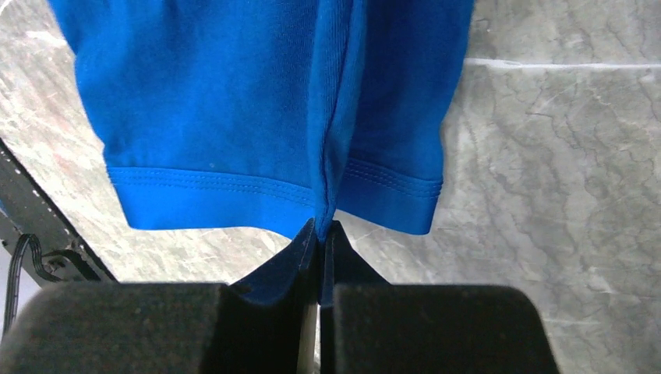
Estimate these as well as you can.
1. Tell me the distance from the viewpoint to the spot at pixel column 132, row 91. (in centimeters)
Depth: 15.6 cm.
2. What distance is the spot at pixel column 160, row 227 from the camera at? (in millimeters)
It's 190 mm away.
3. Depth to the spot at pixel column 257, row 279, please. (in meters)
The depth is 0.082 m.
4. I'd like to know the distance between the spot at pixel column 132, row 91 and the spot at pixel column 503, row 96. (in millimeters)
161 mm
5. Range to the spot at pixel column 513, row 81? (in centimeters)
Approximately 12.2 cm.
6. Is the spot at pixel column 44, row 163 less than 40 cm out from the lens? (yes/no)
Yes
